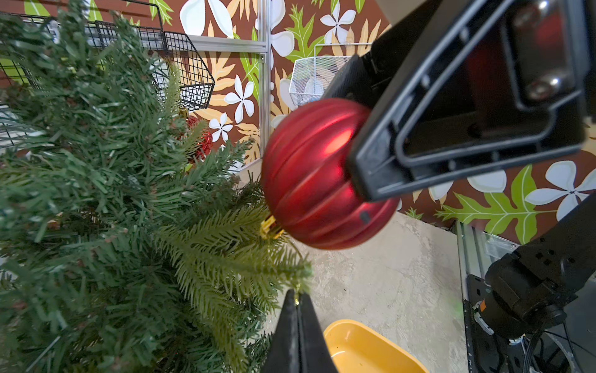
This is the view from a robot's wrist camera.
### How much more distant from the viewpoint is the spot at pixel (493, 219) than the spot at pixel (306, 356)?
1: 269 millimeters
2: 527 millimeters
2: 527 millimeters

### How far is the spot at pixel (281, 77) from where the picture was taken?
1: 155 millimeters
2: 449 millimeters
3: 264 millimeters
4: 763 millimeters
4: 763 millimeters

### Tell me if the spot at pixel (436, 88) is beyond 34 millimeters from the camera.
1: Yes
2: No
1: Yes

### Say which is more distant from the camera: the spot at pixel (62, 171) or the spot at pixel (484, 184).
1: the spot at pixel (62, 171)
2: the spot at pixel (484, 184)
2: the spot at pixel (484, 184)

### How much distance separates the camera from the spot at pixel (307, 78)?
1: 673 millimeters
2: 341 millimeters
1: 673 millimeters

